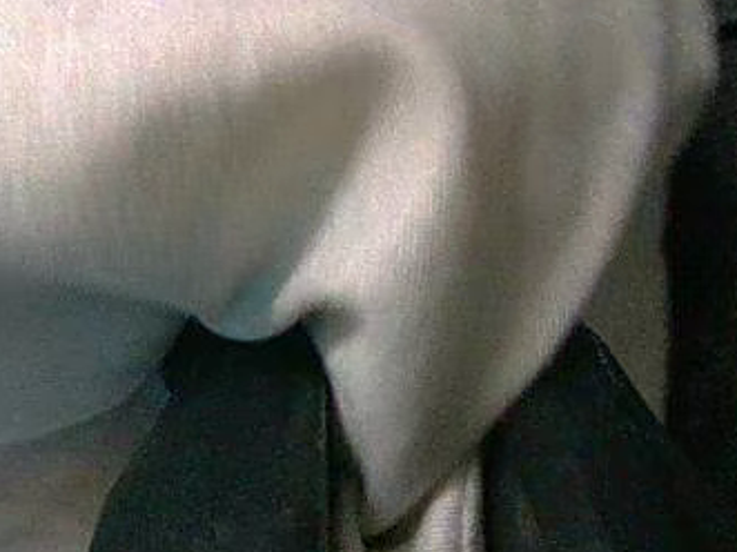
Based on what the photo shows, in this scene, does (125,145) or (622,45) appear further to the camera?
(622,45)

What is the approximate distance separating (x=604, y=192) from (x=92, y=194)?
0.04 m

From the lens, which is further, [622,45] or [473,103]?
[622,45]

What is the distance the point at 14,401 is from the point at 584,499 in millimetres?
44

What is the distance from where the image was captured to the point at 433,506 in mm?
70

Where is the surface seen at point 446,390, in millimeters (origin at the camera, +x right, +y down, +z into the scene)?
(6, 8, 68)

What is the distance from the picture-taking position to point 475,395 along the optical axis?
0.227 ft

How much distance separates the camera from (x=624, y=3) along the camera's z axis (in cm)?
8.8

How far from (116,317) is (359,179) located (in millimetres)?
20

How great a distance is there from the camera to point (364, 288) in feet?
0.21

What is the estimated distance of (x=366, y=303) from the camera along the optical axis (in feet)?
0.21

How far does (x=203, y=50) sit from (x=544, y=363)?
35 millimetres

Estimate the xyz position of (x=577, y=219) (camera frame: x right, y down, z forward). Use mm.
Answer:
(17, -5, 75)

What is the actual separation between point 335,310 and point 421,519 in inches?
0.72

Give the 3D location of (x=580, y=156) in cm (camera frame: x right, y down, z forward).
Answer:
(1.7, -1.0, 7.6)

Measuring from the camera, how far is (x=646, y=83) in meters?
0.09

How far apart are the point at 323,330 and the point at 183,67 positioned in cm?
2.1

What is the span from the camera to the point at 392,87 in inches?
2.45

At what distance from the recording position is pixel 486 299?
67mm

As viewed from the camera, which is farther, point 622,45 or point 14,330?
point 622,45

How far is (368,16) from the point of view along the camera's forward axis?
63mm
